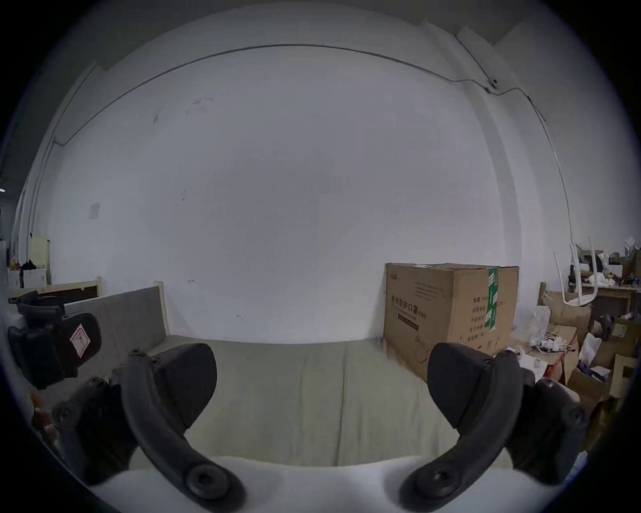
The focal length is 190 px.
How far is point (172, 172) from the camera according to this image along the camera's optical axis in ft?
3.343

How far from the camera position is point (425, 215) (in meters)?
1.179

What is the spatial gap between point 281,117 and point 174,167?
2.837 ft

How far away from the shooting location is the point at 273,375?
734 millimetres

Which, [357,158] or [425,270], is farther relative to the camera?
[357,158]

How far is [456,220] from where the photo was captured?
3.935 feet

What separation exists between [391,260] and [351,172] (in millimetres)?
621

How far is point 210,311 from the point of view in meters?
1.059

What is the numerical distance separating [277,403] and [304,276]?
0.711 meters

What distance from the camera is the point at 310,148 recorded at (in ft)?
3.657

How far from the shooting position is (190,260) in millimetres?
1046

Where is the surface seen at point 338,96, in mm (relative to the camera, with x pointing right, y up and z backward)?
(139, 1237, -1120)

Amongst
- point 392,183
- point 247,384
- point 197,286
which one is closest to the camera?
point 247,384

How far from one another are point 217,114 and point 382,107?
128.6 centimetres

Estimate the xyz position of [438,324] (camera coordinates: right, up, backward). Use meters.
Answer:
(0.469, -0.266, -0.627)

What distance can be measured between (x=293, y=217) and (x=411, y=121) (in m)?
1.238

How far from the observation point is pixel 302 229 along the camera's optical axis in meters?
1.116

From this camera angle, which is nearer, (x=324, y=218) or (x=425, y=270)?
(x=425, y=270)

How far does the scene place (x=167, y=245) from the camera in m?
1.022

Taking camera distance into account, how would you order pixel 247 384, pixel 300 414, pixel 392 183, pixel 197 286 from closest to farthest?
pixel 300 414 → pixel 247 384 → pixel 197 286 → pixel 392 183

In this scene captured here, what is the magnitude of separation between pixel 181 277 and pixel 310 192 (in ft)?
3.346

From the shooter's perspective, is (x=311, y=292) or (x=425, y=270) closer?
(x=425, y=270)

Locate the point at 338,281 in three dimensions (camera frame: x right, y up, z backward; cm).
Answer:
(10.7, -14.8, -113.6)
